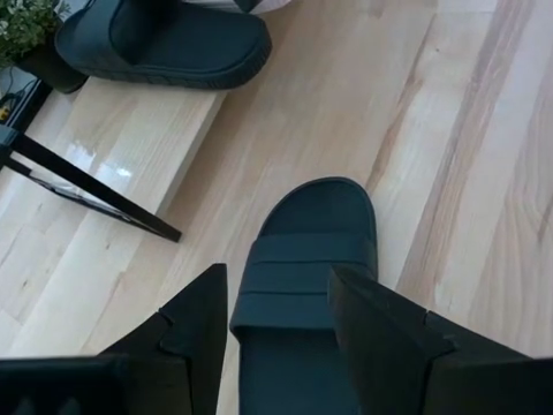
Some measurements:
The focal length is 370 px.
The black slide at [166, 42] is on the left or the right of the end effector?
Left

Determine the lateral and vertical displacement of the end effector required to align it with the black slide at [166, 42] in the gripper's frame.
0.086 metres to the left, 0.087 metres up

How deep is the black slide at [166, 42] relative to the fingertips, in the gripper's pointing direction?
0.301 metres

